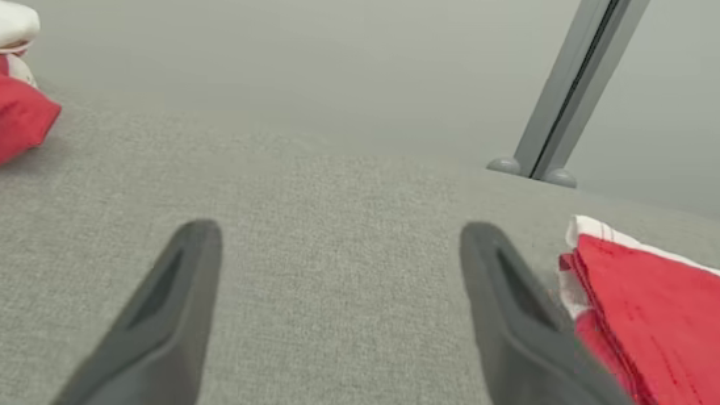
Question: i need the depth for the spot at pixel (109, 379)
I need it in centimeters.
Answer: 7.4

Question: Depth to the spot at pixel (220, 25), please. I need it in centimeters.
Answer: 68.2

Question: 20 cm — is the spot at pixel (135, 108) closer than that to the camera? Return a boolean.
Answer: False

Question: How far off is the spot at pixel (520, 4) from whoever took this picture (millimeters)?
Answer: 660

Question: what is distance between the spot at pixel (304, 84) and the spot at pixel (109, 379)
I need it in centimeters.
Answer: 66.0

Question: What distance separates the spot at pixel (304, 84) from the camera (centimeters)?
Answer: 71.6

